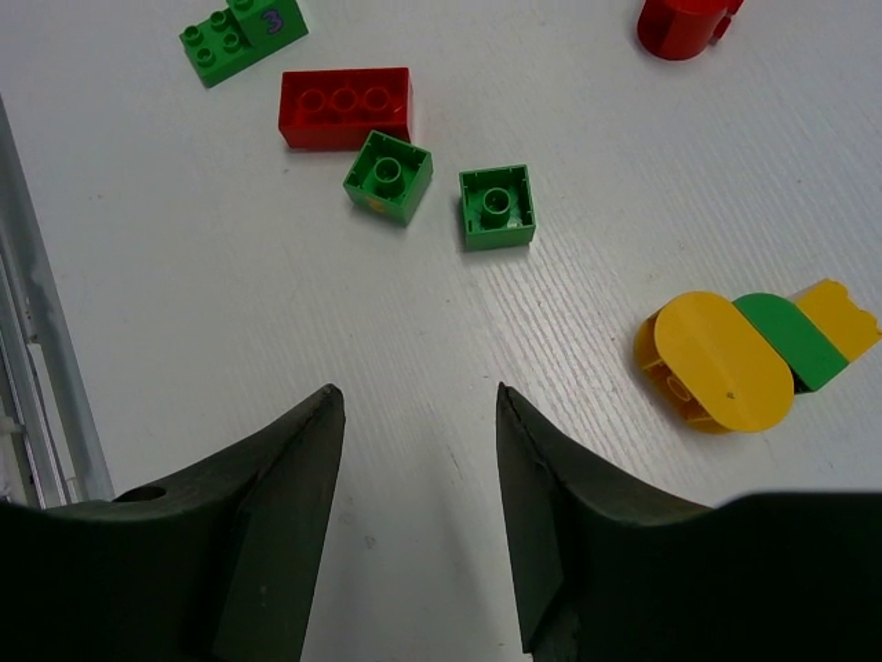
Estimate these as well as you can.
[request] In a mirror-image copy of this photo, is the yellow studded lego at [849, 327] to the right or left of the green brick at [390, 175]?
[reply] left
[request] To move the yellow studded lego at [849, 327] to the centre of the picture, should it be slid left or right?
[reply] left
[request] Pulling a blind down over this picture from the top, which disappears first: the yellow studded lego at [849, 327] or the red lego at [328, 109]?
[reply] the red lego
